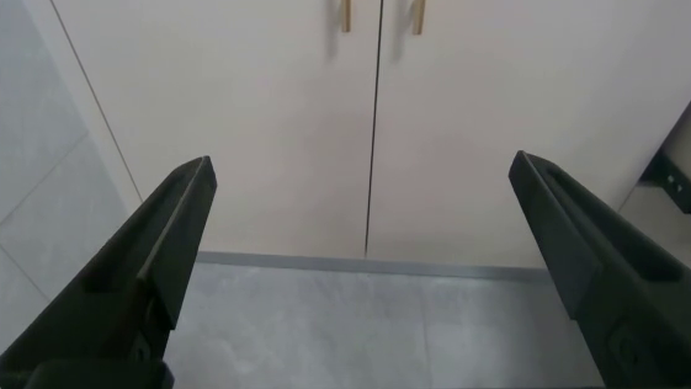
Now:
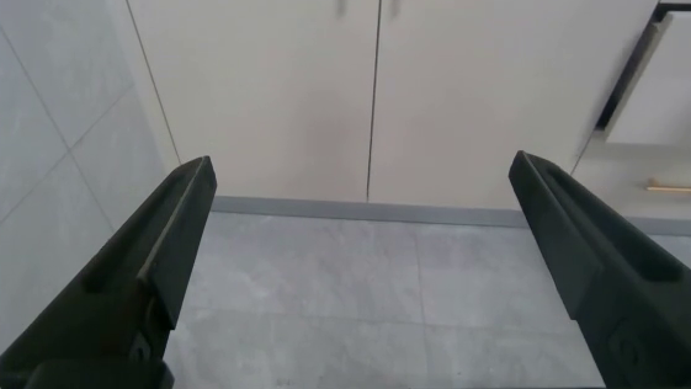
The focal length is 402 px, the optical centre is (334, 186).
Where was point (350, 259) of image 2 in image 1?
[346, 321]
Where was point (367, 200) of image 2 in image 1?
[365, 256]
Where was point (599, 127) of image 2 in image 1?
[643, 182]
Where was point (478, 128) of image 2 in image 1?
[496, 183]
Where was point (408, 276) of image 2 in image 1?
[413, 343]
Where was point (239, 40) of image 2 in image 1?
[208, 86]
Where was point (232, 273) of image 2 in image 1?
[211, 341]
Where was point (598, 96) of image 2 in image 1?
[642, 149]
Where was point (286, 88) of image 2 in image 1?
[267, 139]
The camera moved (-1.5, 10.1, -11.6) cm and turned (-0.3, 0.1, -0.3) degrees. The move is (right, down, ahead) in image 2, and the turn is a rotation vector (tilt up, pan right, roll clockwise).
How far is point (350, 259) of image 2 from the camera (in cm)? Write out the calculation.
Same point in image 1: (346, 321)
Lens distortion: small
With the camera's turn undone = (346, 321) rotated by (0.3, -0.1, 0.3) degrees = (345, 319)
Parallax in y = 319 - 259 = 60 px
Pixels from centre = 319 - 186 = 133 px
Depth = (focal length * move down - pixels from centre * move ahead) / parallax = (402 * 10.1 - 133 * (-11.6)) / 60 = (4060.2 - (-1542.8)) / 60 = 5603 / 60 = 93.4 cm
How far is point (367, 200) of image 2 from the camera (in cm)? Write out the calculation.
Same point in image 1: (365, 256)
Lens distortion: small
With the camera's turn undone = (365, 256) rotated by (0.3, -0.1, 0.3) degrees = (364, 254)
Parallax in y = 254 - 200 = 54 px
Pixels from centre = 254 - 186 = 68 px
Depth = (focal length * move down - pixels from centre * move ahead) / parallax = (402 * 10.1 - 68 * (-11.6)) / 54 = (4060.2 - (-788.8)) / 54 = 4849 / 54 = 89.8 cm
